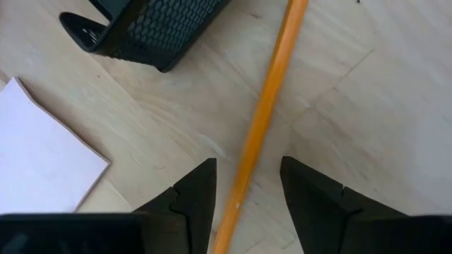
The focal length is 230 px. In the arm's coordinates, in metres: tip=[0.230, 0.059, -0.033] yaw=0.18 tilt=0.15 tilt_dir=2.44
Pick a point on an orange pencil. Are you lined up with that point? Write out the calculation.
Orange pencil: at (259, 122)
Where the gripper would land: (249, 161)
Gap right in the picture ≈ 0.005 m
Gap up in the picture ≈ 0.020 m
Picture right, in the arm's axes = (cos(yaw), sin(yaw)) = (cos(0.18), sin(0.18)) = (0.984, 0.179)
Picture up, in the arm's axes = (-sin(yaw), cos(yaw)) = (-0.179, 0.984)
Move = gap right × picture right + gap up × picture up = 0.005 × (0.984, 0.179) + 0.020 × (-0.179, 0.984) = (0.001, 0.021) m
Target = tip + move = (0.230, 0.059) + (0.001, 0.021) = (0.231, 0.080) m
Length of the move = √(0.001² + 0.021²) = 0.021 m
Lined up (within 0.02 m)? 0.021 ≥ 0.02, so no
